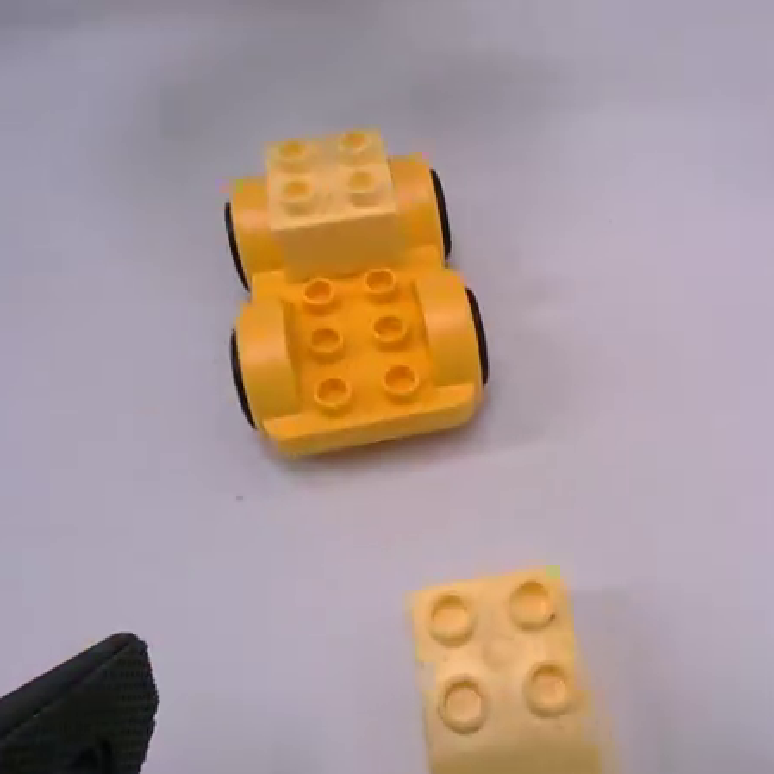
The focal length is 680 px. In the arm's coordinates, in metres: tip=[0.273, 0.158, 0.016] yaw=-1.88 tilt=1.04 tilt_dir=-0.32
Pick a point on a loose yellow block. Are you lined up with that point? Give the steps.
Loose yellow block: pixel (516, 759)
Where the gripper would land if lowered straight down: (469, 706)
Offset right in the picture ≈ 0.008 m
Offset up in the picture ≈ -0.008 m
Picture right, in the arm's axes = (cos(yaw), sin(yaw)) = (cos(-1.88), sin(-1.88)) = (-0.304, -0.953)
Picture up, in the arm's axes = (-sin(yaw), cos(yaw)) = (0.953, -0.304)
Move = offset right * picture right + offset up * picture up = 0.008 * (-0.304, -0.953) + (-0.008) * (0.953, -0.304) = (-0.010, -0.005) m
New position = tip + move = (0.273, 0.158) + (-0.010, -0.005) = (0.263, 0.153) m
Distance to move = sqrt((-0.010)^2 + (-0.005)^2) = 0.011 m
Lined up (within 0.02 m)? 0.011 < 0.02, so yes
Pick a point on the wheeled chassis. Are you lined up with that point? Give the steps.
Wheeled chassis: pixel (364, 369)
Where the gripper would land if lowered straight down: (469, 706)
Offset right in the picture ≈ -0.025 m
Offset up in the picture ≈ 0.078 m
Picture right, in the arm's axes = (cos(yaw), sin(yaw)) = (cos(-1.88), sin(-1.88)) = (-0.304, -0.953)
Picture up, in the arm's axes = (-sin(yaw), cos(yaw)) = (0.953, -0.304)
Move = offset right * picture right + offset up * picture up = -0.025 * (-0.304, -0.953) + 0.078 * (0.953, -0.304) = (0.082, 0.000) m
New position = tip + move = (0.273, 0.158) + (0.082, 0.000) = (0.355, 0.158) m
Distance to move = sqrt(0.082^2 + 0.000^2) = 0.082 m
Lined up (within 0.02 m)? 0.082 >= 0.02, so no
